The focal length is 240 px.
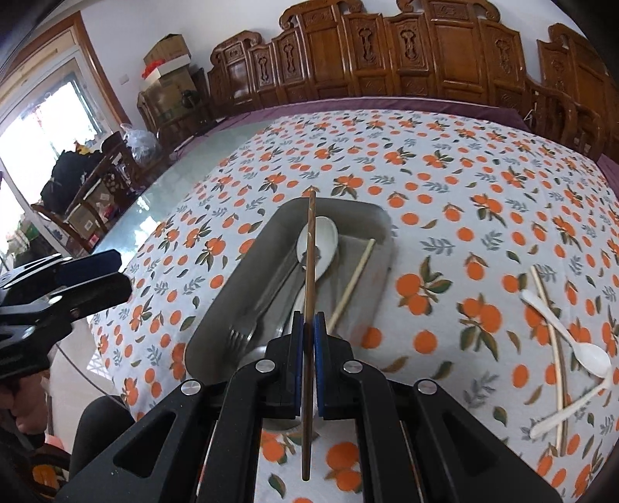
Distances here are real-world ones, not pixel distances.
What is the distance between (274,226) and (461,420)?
0.235 m

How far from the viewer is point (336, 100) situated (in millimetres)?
1028

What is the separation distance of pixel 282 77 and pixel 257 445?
64.37 inches

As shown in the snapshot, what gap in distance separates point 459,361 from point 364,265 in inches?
5.26

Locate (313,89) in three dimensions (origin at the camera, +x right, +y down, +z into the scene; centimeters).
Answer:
(3.1, -99.5, 112.2)

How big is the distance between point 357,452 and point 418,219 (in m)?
0.251

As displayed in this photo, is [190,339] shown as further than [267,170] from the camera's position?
No

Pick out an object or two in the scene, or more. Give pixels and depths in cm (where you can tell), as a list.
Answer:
- metal tray (240, 279): 21.9 cm
- fork (241, 333): 21.8 cm
- pale chopstick (354, 279): 22.8 cm
- dark brown chopstick (309, 248)

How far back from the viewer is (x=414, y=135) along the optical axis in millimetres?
394

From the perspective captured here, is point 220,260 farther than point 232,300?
Yes

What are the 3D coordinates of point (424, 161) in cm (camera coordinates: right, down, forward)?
(18.9, -16.0, 32.9)

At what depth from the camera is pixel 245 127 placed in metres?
0.737

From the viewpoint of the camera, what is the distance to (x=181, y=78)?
1.284 m

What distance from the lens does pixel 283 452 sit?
14.8 centimetres

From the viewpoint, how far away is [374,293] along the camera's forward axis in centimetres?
21.9

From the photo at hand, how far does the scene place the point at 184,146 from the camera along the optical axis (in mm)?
1308

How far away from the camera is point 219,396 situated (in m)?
0.068

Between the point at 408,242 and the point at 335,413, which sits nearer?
the point at 335,413
